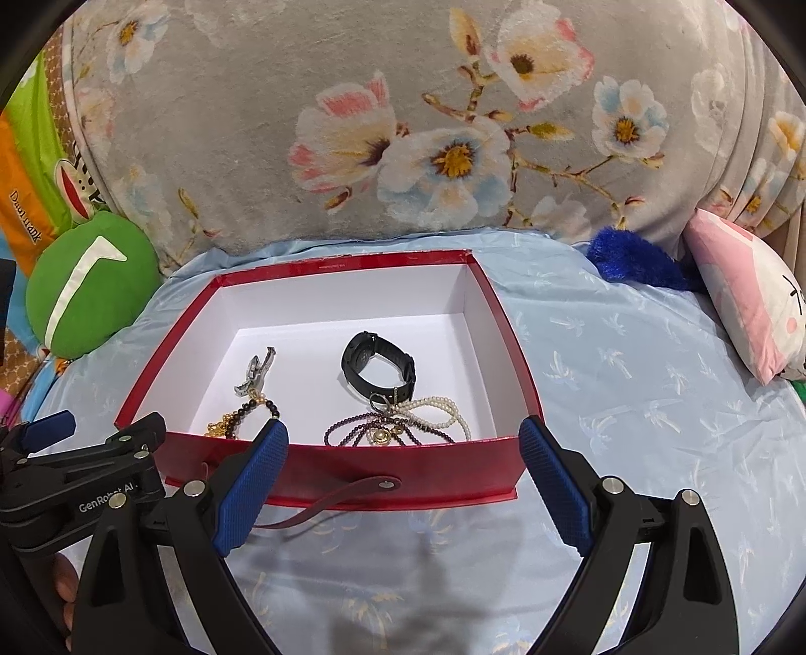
Suppose a laser rangefinder on the camera measures both. Which reflection returns later, the red strap at 379,483 or the black watch at 365,344? Answer: the black watch
Split the photo with one vertical cut so the red strap at 379,483 and the blue plush at 619,255 land in different parts: is the blue plush at 619,255 in the left or right part? Answer: right
Counting pixel columns from the left edge, does the blue plush at 619,255 come before the middle column? Answer: no
Considering only the red strap at 379,483 and the blue plush at 619,255, is the red strap at 379,483 in the foreground or the background? Answer: the foreground
